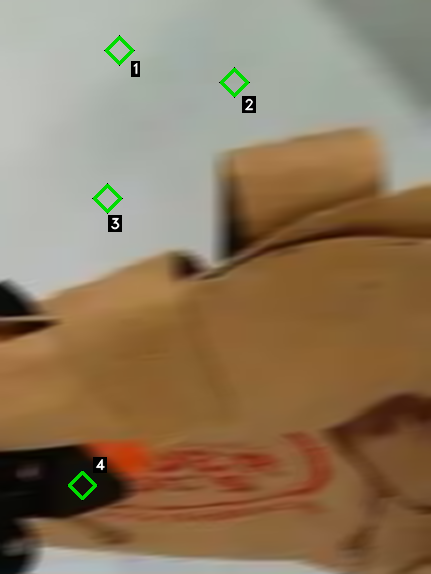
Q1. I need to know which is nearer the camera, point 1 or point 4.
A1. Point 4

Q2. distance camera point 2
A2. 69.3 cm

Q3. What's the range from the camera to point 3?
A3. 66.1 cm

